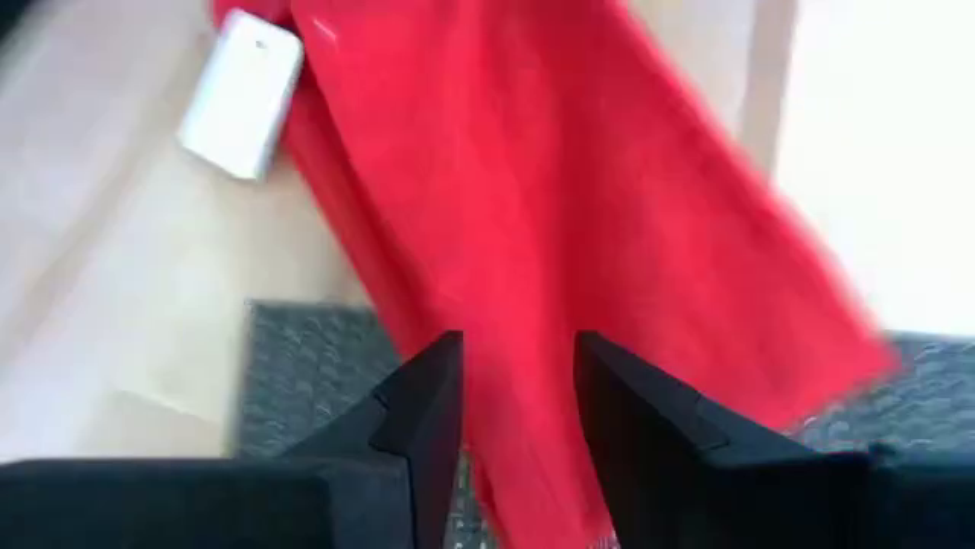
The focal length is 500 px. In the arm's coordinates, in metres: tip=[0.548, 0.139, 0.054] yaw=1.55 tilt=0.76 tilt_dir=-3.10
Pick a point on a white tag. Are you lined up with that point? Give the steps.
White tag: at (241, 99)
Going straight down, the gripper lands at: (531, 394)
Gap right in the picture ≈ -0.106 m
Gap up in the picture ≈ 0.107 m
Picture right, in the arm's axes = (cos(yaw), sin(yaw)) = (cos(1.55), sin(1.55)) = (0.021, 1.000)
Picture up, in the arm's axes = (-sin(yaw), cos(yaw)) = (-1.000, 0.021)
Move = gap right * picture right + gap up * picture up = -0.106 * (0.021, 1.000) + 0.107 * (-1.000, 0.021) = (-0.109, -0.104) m
New position = tip + move = (0.548, 0.139) + (-0.109, -0.104) = (0.439, 0.035) m
Distance to move = sqrt((-0.109)^2 + (-0.104)^2) = 0.151 m
Lined up (within 0.02 m)? 0.151 >= 0.02, so no
